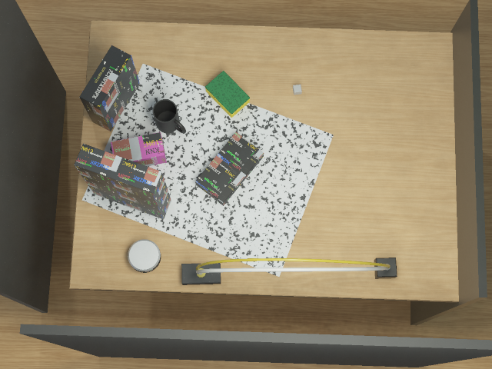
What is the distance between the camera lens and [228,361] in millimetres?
2906

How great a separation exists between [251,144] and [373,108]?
362 mm

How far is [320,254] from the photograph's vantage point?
7.654 ft

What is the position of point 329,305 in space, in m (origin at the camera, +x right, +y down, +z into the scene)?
(0.281, 0.407, 2.954)

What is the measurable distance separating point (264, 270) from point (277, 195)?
34.0cm

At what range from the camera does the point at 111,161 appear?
6.767ft

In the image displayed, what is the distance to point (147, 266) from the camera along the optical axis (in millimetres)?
2285

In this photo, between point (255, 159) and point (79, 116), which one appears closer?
point (255, 159)

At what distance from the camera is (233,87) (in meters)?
2.399

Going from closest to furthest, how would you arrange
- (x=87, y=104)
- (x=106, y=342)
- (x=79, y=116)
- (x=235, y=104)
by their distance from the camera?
(x=106, y=342) < (x=87, y=104) < (x=235, y=104) < (x=79, y=116)

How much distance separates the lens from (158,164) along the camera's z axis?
2.383 metres

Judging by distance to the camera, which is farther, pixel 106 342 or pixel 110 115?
pixel 110 115

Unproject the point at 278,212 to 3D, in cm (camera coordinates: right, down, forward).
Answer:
(8.8, 7.5, 235.6)

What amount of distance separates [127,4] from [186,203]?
1132 mm

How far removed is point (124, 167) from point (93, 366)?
3.532ft

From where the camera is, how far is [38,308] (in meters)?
2.797

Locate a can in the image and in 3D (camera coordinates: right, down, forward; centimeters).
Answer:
(144,256), at (-26.6, 18.8, 229.1)

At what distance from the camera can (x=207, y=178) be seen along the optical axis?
2.336 meters

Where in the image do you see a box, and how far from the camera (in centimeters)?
(110, 88), 221.3 centimeters
